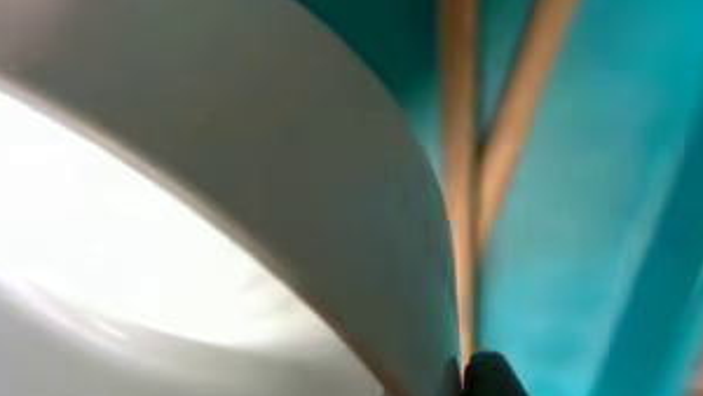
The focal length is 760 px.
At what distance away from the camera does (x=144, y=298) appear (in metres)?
0.144

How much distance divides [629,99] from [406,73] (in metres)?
0.046

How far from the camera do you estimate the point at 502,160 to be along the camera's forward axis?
16.2cm

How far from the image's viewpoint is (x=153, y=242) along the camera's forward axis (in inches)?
5.47

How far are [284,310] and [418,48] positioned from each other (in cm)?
5.8

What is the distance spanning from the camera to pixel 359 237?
7.7 cm

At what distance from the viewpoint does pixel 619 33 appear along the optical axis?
0.463 ft

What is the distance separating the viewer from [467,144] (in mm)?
162

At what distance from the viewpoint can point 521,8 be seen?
0.469ft

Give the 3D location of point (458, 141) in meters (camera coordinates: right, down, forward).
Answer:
(0.023, -0.012, 0.162)

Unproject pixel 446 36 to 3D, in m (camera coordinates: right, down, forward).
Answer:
(0.019, -0.033, 0.150)

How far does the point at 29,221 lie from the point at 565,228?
10.7 cm

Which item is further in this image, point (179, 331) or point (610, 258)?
point (610, 258)

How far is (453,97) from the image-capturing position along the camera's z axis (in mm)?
156

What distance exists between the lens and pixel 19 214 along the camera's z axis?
0.140 metres

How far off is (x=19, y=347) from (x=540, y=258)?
0.348 ft

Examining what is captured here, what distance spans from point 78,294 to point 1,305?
0.042 feet

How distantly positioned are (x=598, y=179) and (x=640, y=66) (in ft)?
0.090

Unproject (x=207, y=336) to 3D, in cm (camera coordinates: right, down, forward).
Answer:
(-2.5, 2.4, 14.4)

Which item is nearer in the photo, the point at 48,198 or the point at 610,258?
the point at 48,198
